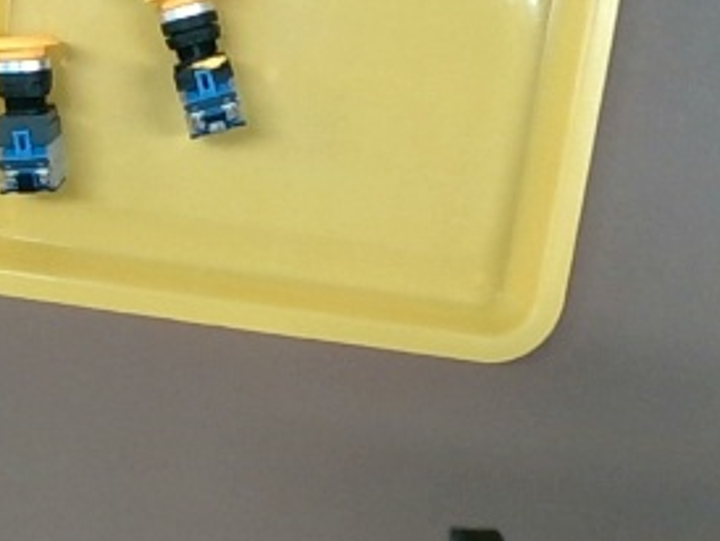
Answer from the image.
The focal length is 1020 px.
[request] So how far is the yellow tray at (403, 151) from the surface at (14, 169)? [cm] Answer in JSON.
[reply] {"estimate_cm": 20.5}
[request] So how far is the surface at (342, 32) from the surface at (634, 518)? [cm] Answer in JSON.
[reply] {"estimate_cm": 31.8}
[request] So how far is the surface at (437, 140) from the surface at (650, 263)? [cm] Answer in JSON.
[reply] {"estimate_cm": 13.6}
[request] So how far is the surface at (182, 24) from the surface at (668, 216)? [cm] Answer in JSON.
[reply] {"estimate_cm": 28.2}
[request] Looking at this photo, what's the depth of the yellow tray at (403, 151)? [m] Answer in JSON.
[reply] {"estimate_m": 0.552}
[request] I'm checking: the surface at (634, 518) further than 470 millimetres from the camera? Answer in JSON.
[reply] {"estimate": true}
